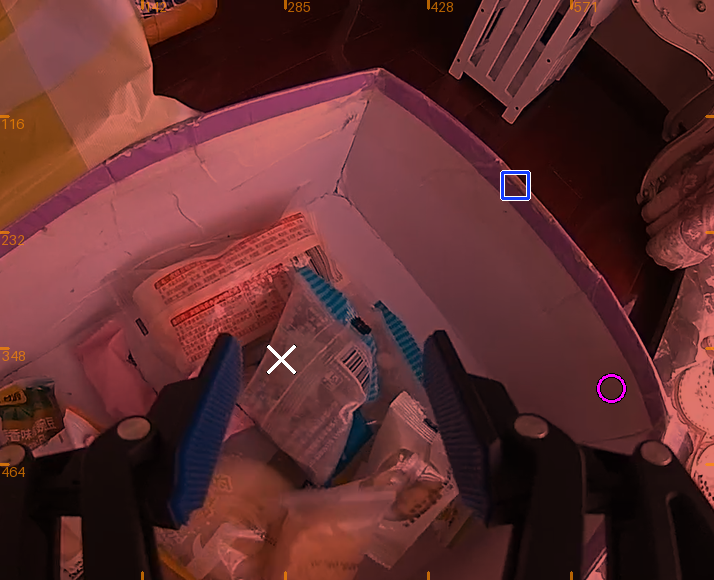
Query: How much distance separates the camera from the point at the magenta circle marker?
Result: ~20.2 centimetres
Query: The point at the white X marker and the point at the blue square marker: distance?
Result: ~13.6 centimetres
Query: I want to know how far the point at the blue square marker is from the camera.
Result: ~19.8 centimetres
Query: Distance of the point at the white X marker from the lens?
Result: ~19.6 centimetres
